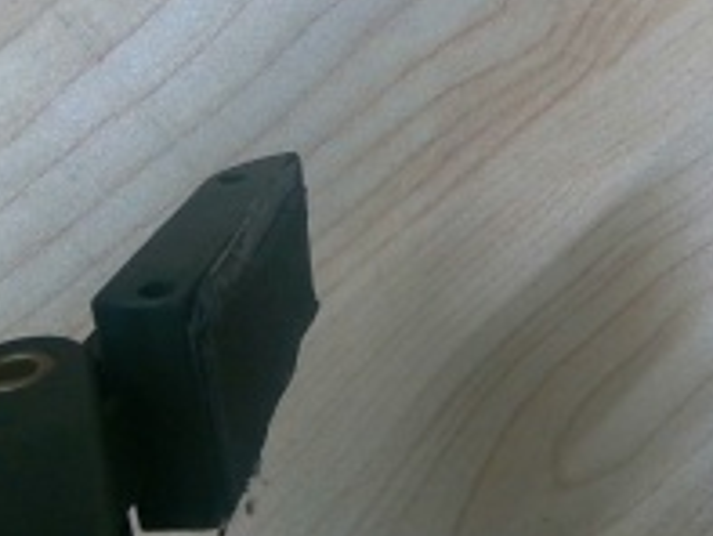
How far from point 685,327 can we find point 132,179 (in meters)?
0.094

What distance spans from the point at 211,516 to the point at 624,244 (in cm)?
7.6

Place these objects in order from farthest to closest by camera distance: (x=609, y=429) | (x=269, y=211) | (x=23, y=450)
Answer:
(x=609, y=429) > (x=269, y=211) > (x=23, y=450)

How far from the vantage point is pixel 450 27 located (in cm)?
12.8

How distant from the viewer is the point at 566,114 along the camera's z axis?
0.410 ft

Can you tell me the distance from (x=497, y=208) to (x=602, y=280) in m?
0.021

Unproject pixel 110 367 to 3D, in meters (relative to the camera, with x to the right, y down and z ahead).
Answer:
(-0.022, 0.009, 0.078)

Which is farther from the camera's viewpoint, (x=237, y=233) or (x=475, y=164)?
(x=475, y=164)

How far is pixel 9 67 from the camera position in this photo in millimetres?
139

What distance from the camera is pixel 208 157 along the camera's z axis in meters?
0.134

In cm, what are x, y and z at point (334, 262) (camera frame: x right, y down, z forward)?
(-0.3, -0.1, 13.1)

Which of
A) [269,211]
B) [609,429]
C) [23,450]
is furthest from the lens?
[609,429]

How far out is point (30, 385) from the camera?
76mm

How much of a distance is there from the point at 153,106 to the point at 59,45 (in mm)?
19

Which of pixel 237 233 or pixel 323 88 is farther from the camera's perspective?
pixel 323 88

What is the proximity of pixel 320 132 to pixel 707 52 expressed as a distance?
66 mm

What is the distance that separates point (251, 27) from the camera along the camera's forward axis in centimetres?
13.3

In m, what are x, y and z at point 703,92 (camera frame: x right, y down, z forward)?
(0.057, -0.029, 0.122)

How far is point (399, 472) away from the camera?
0.129 m

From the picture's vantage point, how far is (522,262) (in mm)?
126

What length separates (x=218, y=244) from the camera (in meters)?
0.084

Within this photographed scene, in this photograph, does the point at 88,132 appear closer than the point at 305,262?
No

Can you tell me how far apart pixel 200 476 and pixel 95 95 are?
7.9 cm
